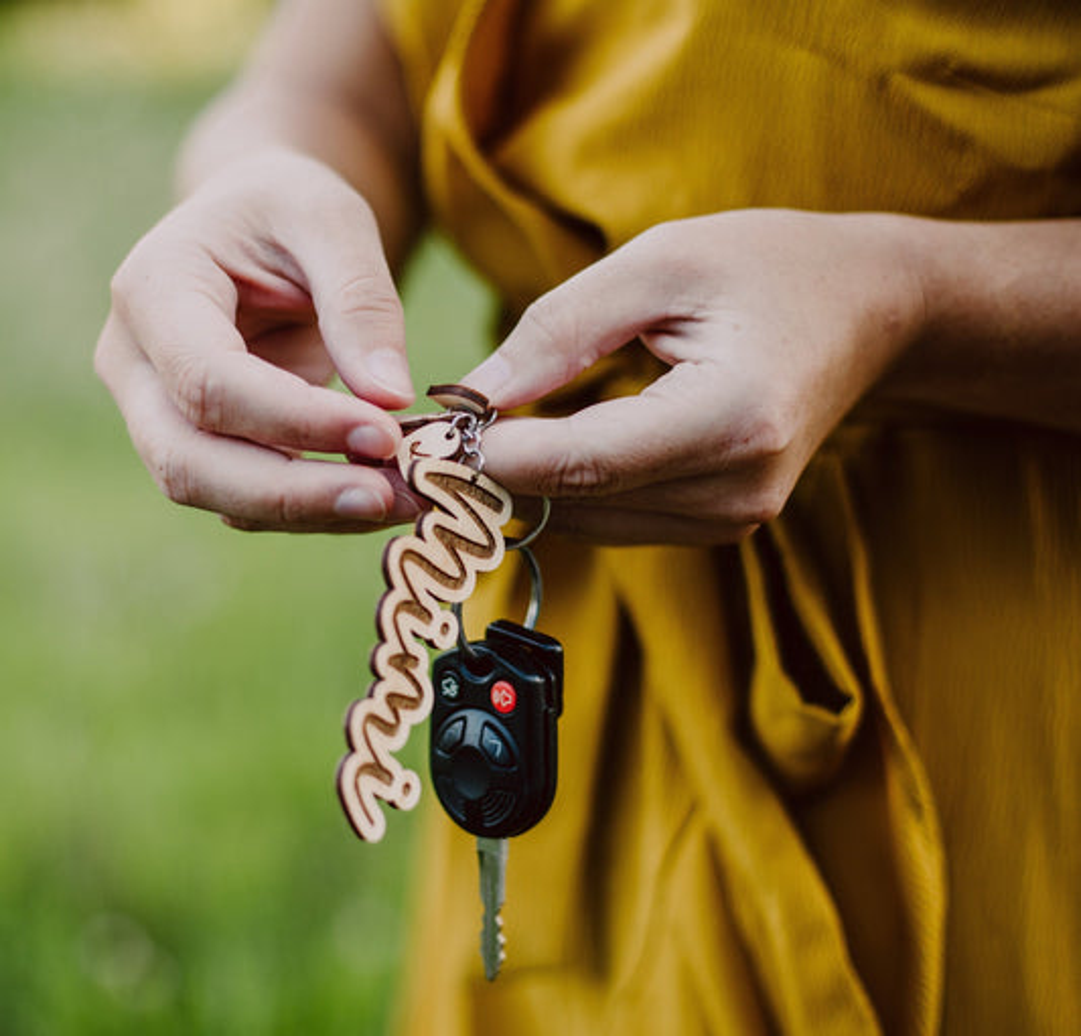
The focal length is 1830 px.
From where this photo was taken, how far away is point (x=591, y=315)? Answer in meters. Around 0.494 m
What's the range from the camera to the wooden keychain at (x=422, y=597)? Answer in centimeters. Around 47.1 cm
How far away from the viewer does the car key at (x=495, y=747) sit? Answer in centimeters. Around 49.3 cm
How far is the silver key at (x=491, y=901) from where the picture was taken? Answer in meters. Around 0.507 m
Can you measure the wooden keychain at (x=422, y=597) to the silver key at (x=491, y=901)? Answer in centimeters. Around 9.5 cm
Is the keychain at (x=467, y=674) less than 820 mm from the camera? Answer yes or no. Yes
